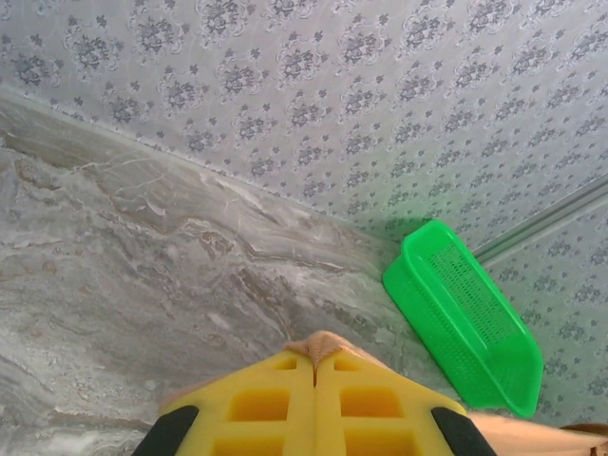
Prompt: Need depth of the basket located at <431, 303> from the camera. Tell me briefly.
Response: 0.658m or so.

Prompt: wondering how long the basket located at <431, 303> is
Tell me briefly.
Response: That's around 0.370m.

